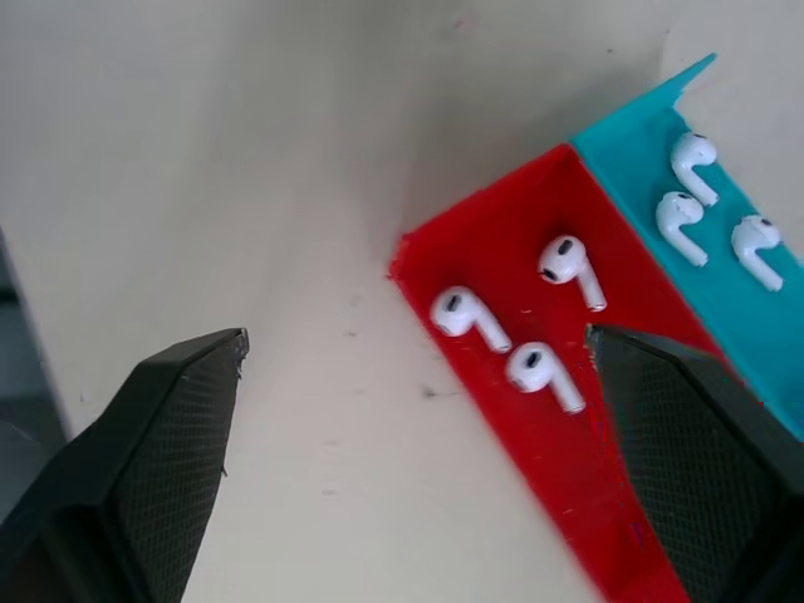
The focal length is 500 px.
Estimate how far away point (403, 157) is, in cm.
20.9
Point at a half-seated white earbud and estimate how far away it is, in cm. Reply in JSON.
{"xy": [534, 367], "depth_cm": 18.4}
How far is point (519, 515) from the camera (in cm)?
18.7
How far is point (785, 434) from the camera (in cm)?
6.2
